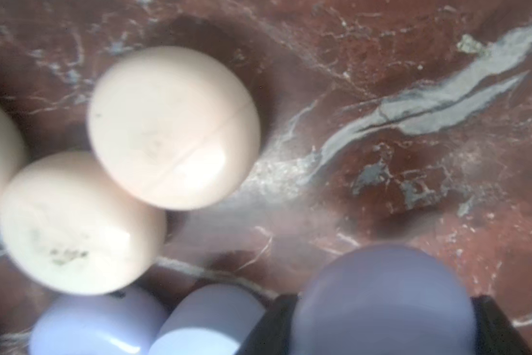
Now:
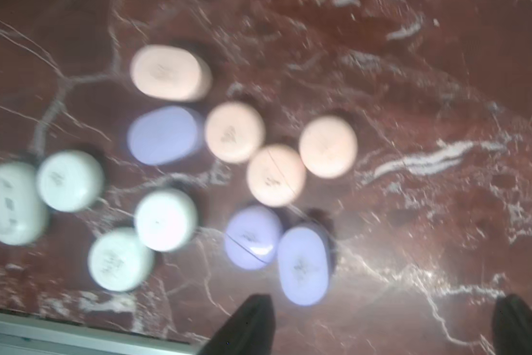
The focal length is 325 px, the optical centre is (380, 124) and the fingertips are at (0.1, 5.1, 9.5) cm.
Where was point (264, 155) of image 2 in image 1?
[14, 199]
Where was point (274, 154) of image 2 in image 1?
[39, 189]
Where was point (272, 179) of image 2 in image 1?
[64, 251]
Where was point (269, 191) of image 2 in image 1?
[75, 276]
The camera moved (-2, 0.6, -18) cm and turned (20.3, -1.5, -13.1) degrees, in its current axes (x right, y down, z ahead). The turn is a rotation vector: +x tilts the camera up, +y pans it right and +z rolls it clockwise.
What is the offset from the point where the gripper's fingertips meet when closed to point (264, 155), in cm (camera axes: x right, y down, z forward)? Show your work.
In image 1: (14, 199)
Lens distortion: small
Corrected for the turn = (14, 199) rotated by (-20.3, 1.5, 13.1) degrees = (-25, 233)
Shift in x = -25 - 264 = -289 px
Pixels from centre = -25 - 380 = -405 px
Depth = (focal length * move right - pixels from centre * move ahead) / shift = (325 * (-2) - (-405) * (-18)) / (-289) = (-650 - 7290) / (-289) = -7940 / (-289) = 27.5 cm
Right of the camera ~ -9.9 cm
Down from the camera ~ 2.4 cm
Offset = (right, down, depth) - fingertips = (-9.9, 2.4, 27.5) - (0.1, 5.1, 9.5) = (-10.0, -2.7, 18.0) cm
Would the fingertips close on that exact spot? no
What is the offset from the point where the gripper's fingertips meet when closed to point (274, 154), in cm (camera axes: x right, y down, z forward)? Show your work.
In image 1: (39, 189)
Lens distortion: small
Corrected for the turn = (39, 189) rotated by (-20.3, 1.5, 13.1) degrees = (5, 228)
Shift in x = 5 - 274 = -269 px
Pixels from centre = 5 - 380 = -375 px
Depth = (focal length * move right - pixels from centre * move ahead) / shift = (325 * (-2) - (-375) * (-18)) / (-269) = (-650 - 6750) / (-269) = -7400 / (-269) = 27.5 cm
Right of the camera = (x - centre x) * depth / focal length = (274 - 380) * 27.5 / 325 = -9.0 cm
Down from the camera = (y - centre y) * depth / focal length = (154 - 124) * 27.5 / 325 = 2.5 cm
Offset = (right, down, depth) - fingertips = (-9.0, 2.5, 27.5) - (0.1, 5.1, 9.5) = (-9.1, -2.6, 18.0) cm
Would the fingertips close on that exact spot? no
